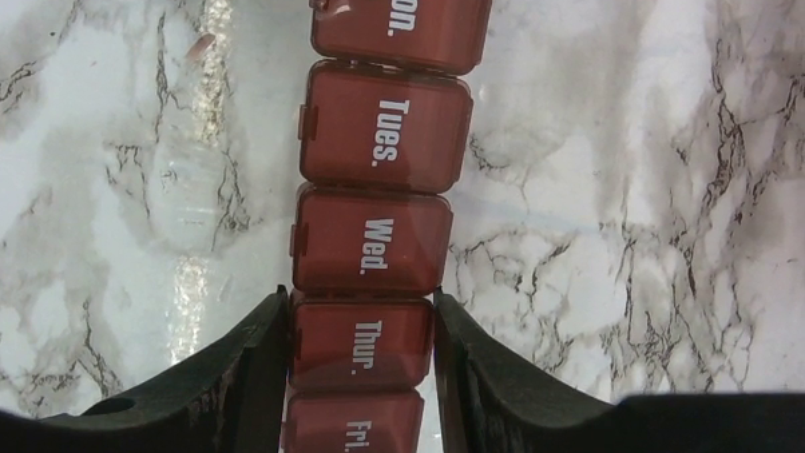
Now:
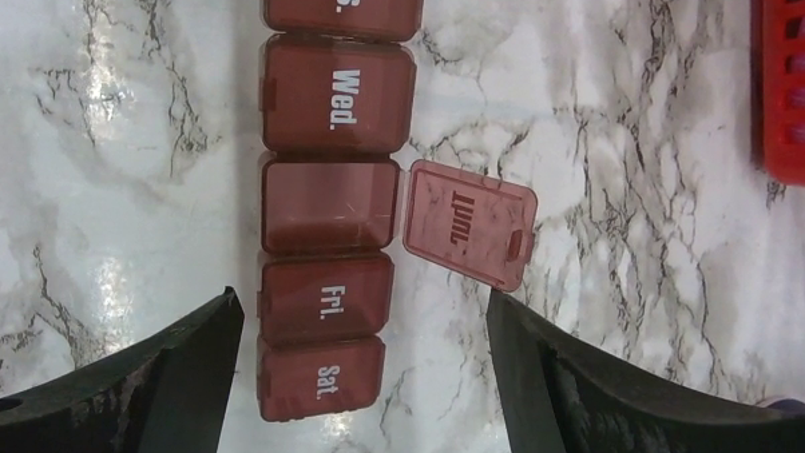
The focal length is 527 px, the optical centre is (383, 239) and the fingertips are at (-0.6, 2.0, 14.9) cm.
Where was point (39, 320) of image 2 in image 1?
[79, 365]
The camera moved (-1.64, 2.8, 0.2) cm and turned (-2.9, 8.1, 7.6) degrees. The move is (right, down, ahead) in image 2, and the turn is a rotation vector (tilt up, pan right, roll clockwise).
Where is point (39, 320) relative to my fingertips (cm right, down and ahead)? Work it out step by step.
In image 1: (79, 365)
Lens distortion: small
Without the rotation = (79, 365) rotated by (2.9, -8.1, -7.6) degrees = (-4, 395)
Shift in y = 395 - 320 = 75 px
Pixels from centre = 395 - 239 = 156 px
Depth = (focal length · move down - pixels from centre · move ahead) / shift = (527 · 2.8 - 156 · 0.2) / 75 = (1475.6 - 31.2) / 75 = 1444.4 / 75 = 19.3 cm
Right of the camera ≈ -12.8 cm
Down from the camera ≈ 3.0 cm
Offset = (right, down, depth) - fingertips = (-12.8, 3.0, 19.3) - (-0.6, 2.0, 14.9) = (-12.2, 1.0, 4.4) cm
Between the fingers? no
